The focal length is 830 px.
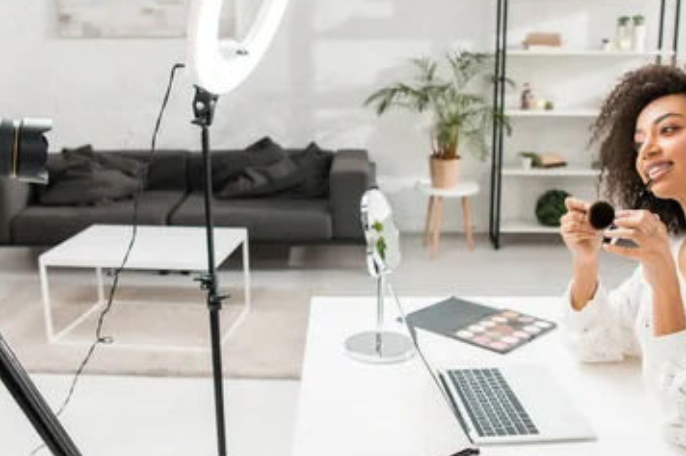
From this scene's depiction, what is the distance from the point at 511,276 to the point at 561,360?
262 cm

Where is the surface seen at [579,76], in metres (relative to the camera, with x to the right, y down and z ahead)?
(1.36, -0.88, 4.71)

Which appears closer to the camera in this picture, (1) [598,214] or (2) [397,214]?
(1) [598,214]

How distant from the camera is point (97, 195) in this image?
13.8ft

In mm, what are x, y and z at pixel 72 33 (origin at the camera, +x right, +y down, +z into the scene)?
(-1553, -1118, 4828)

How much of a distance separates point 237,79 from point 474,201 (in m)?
3.52

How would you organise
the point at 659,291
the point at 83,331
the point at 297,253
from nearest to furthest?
the point at 659,291
the point at 83,331
the point at 297,253

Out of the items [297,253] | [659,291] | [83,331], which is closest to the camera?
[659,291]

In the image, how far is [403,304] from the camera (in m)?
1.80

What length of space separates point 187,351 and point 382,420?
2.00 m

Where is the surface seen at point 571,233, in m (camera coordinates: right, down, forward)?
(0.38, 0.01, 1.37)

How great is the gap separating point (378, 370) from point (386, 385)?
6 centimetres

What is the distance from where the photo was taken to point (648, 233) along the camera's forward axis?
1168 mm

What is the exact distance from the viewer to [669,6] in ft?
15.0

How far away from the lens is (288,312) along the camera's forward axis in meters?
3.56

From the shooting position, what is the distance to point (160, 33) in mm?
4796

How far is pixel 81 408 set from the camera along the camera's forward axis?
269 cm

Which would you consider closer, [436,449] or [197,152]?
[436,449]

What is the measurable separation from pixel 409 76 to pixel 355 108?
366 mm

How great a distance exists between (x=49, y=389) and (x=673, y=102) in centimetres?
229

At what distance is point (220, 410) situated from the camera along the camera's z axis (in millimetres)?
1680

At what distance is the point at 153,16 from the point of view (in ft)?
15.7
